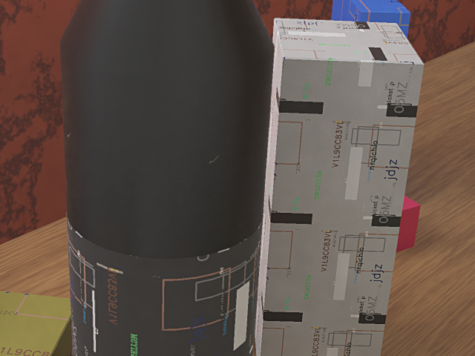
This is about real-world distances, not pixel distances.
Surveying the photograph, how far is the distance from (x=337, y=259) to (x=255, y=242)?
0.115m

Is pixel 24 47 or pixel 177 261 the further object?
pixel 24 47

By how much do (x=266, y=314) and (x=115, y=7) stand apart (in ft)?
0.769

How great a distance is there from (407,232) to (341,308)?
0.188 m

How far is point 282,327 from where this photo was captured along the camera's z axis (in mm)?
504

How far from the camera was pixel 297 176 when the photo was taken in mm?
461

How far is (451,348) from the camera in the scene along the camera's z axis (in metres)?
0.565

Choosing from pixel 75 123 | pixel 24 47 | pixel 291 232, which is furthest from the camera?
pixel 24 47

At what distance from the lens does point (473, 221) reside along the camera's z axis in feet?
2.376

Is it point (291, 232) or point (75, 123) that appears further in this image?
point (291, 232)

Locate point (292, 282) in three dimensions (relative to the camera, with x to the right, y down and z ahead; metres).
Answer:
(0.031, 0.059, 0.491)

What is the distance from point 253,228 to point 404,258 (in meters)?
0.317

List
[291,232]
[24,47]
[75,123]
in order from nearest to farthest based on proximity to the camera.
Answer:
[75,123] < [291,232] < [24,47]

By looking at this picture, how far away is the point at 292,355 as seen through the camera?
1.684 ft

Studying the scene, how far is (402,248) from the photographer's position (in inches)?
26.55

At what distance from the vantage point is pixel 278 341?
1.668 feet

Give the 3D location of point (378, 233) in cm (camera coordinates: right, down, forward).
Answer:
(7.7, 3.0, 47.8)

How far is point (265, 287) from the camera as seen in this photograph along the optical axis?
493 mm

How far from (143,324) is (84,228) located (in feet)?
0.157

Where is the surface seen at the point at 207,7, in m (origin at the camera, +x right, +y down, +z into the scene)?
(-0.011, -0.064, 0.324)

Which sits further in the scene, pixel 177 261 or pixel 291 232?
pixel 291 232

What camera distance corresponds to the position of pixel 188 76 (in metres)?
0.321
